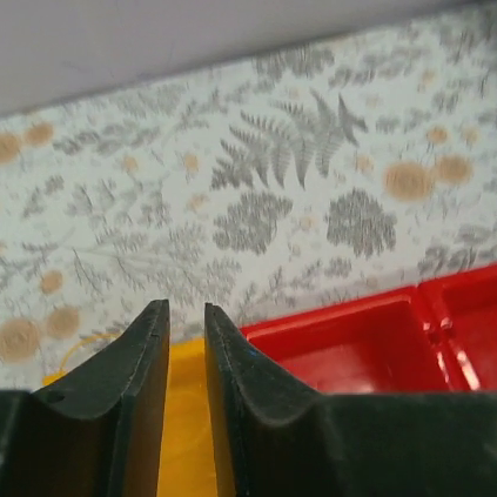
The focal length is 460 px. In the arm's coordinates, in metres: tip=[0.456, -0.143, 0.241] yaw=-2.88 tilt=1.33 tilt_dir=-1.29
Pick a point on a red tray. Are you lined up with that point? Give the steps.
Red tray: at (494, 327)
Spot straight below the gripper: (215, 409)
Offset right in the picture ≈ 0.208 m
Offset up in the picture ≈ 0.055 m
Picture right, in the arm's axes = (cos(yaw), sin(yaw)) = (cos(-2.88), sin(-2.88)) = (-0.966, -0.259)
Picture up, in the arm's axes = (-sin(yaw), cos(yaw)) = (0.259, -0.966)
Move = offset right * picture right + offset up * picture up = 0.208 * (-0.966, -0.259) + 0.055 * (0.259, -0.966) = (-0.187, -0.107) m
Goal = tip + move = (0.456, -0.143) + (-0.187, -0.107) = (0.269, -0.250) m
Length of the move = sqrt((-0.187)^2 + (-0.107)^2) = 0.215 m
Lined up (within 0.02 m)? 0.215 >= 0.02, so no
